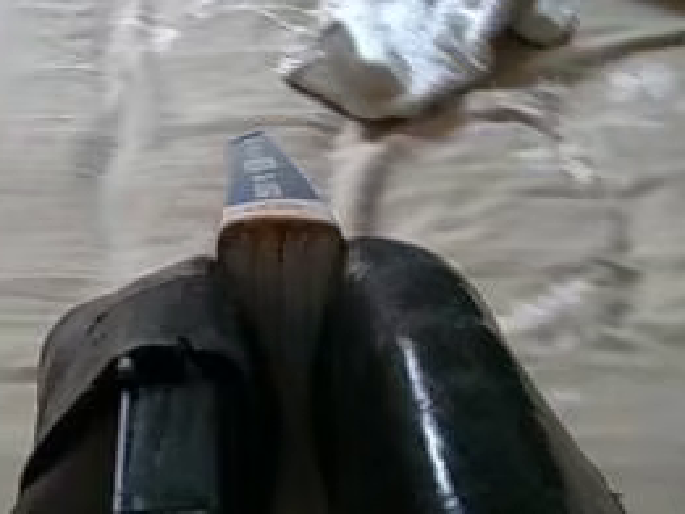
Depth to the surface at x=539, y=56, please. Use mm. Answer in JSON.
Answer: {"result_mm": 730}
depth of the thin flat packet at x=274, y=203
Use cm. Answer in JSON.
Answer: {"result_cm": 9.1}
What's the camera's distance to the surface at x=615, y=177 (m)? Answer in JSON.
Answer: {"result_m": 0.638}
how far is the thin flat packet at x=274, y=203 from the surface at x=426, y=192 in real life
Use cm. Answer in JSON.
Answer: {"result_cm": 54.3}
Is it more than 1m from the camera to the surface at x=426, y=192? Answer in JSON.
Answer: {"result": false}
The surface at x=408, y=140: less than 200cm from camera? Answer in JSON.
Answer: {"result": true}
